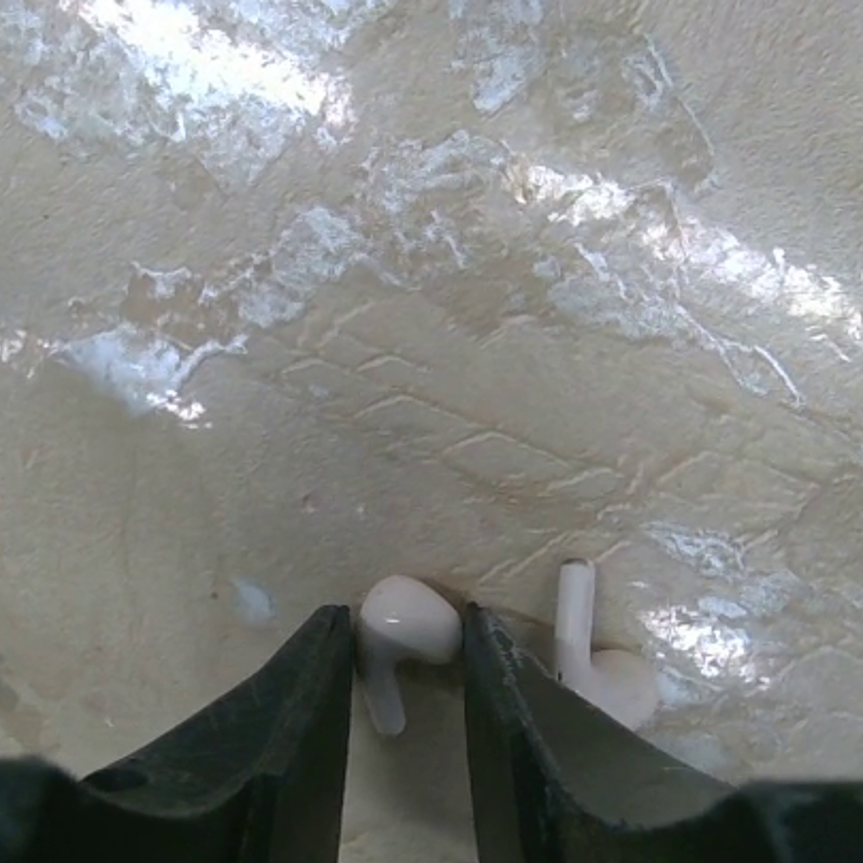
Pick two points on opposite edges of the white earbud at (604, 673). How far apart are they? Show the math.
Real size: about 2.7 cm
Edges: (559, 593), (635, 726)
Apparent size = sqrt((635 - 559)^2 + (726 - 593)^2) = 153 px
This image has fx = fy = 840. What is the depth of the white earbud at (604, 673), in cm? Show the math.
Depth = focal length * real size / apparent size = 840 * 2.7 / 153 = 14.8 cm
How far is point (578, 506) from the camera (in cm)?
14.5
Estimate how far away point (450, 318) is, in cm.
14.0
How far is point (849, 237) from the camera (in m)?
0.13
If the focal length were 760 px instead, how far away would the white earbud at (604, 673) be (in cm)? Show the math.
Depth = focal length * real size / apparent size = 760 * 2.7 / 153 = 13.4 cm
